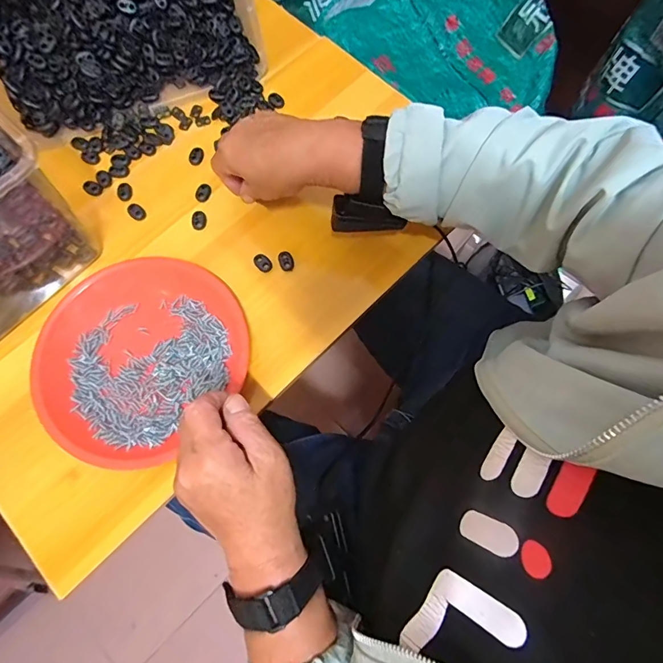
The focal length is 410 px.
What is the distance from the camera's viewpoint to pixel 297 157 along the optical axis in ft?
1.153

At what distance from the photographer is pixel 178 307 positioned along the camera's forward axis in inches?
16.21

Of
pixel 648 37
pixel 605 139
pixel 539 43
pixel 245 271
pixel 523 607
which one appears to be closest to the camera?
pixel 523 607

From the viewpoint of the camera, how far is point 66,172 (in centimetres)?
46.1

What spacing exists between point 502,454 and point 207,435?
0.185 metres

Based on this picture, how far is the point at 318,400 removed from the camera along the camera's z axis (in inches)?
34.82

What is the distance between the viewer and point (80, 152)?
46.7 centimetres

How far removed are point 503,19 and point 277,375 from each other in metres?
0.841

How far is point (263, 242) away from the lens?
0.446m

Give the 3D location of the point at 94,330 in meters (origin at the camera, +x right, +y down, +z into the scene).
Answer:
(-0.235, -0.001, 0.405)

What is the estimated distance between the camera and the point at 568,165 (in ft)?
0.932

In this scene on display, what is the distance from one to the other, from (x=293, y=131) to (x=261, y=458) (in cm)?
27.2

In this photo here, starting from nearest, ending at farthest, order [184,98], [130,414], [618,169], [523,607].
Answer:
[523,607] → [618,169] → [130,414] → [184,98]

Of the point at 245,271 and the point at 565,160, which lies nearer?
the point at 565,160

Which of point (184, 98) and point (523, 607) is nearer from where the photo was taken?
point (523, 607)

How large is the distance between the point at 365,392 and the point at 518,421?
2.210ft

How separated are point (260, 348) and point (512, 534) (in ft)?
0.887

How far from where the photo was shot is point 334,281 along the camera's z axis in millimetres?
434

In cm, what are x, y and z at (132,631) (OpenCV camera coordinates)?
(-38.6, 58.3, 79.0)

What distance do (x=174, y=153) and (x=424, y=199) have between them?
309 mm

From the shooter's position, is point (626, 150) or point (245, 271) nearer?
point (626, 150)

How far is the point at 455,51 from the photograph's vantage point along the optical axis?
80.0 cm

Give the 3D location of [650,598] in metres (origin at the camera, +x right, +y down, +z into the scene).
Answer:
(0.136, 0.114, 0.174)
